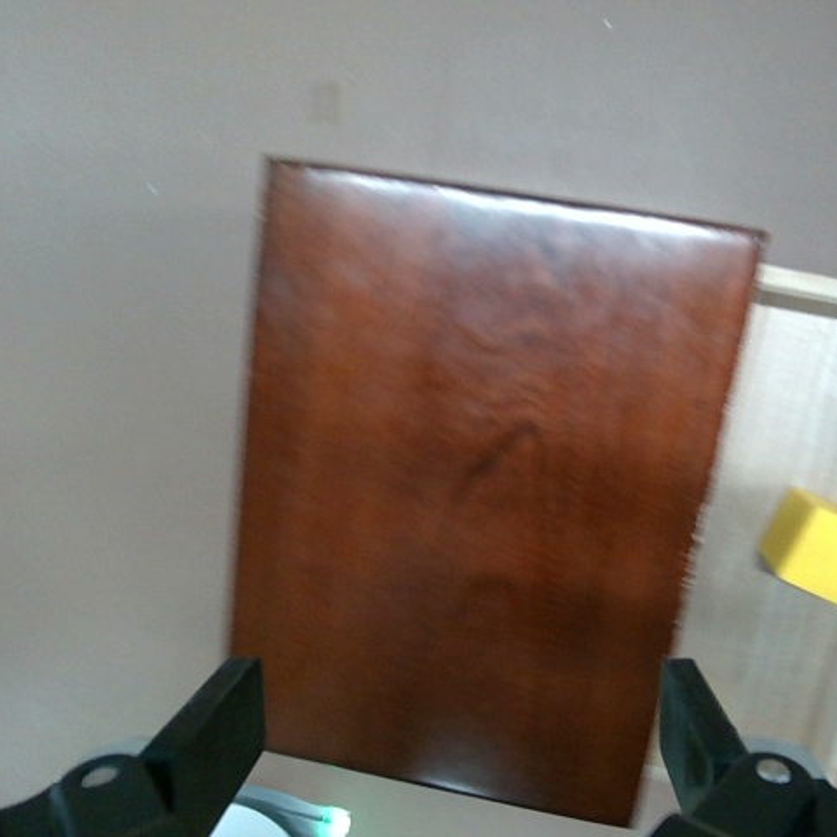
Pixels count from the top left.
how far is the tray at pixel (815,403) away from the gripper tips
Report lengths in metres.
about 0.34 m
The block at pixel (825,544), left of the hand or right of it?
right
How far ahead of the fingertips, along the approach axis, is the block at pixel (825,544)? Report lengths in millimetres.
about 228 mm
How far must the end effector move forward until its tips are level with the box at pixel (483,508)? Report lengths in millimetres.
about 202 mm
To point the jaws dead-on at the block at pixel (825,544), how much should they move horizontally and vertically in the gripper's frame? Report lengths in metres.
right 0.20 m; down 0.03 m
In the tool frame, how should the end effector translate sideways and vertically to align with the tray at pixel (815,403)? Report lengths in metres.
right 0.21 m; up 0.05 m
